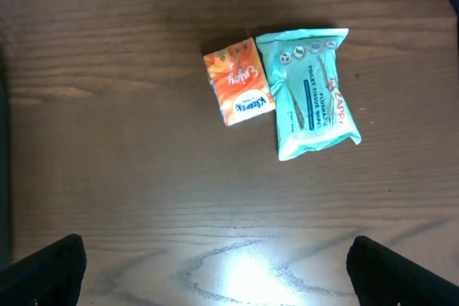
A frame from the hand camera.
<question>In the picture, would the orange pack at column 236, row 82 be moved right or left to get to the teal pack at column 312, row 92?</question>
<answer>right</answer>
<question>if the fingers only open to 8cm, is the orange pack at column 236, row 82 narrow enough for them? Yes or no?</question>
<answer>yes</answer>
